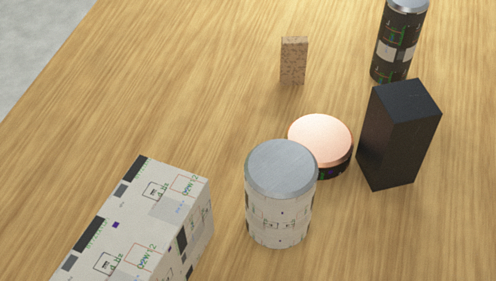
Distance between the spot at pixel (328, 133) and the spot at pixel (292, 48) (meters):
0.129
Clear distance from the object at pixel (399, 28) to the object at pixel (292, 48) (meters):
0.095
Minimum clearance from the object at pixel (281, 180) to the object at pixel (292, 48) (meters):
0.184
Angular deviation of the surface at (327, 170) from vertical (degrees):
0
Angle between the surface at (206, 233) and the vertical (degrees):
0
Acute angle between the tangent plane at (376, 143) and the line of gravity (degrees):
0
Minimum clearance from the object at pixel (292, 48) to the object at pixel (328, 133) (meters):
0.082
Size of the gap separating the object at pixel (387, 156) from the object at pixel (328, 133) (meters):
0.005
